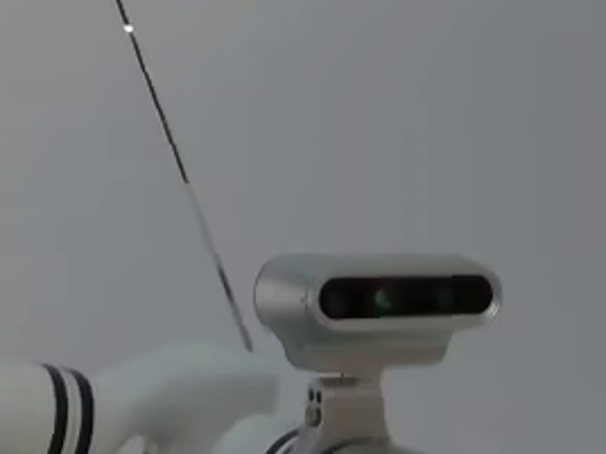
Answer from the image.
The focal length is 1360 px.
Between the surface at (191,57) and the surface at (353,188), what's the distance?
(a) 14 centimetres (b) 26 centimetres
(a) 14 centimetres
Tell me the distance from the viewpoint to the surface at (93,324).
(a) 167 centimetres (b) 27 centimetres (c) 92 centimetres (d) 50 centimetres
(c) 92 centimetres
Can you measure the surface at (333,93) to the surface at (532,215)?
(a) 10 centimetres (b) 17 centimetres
(b) 17 centimetres
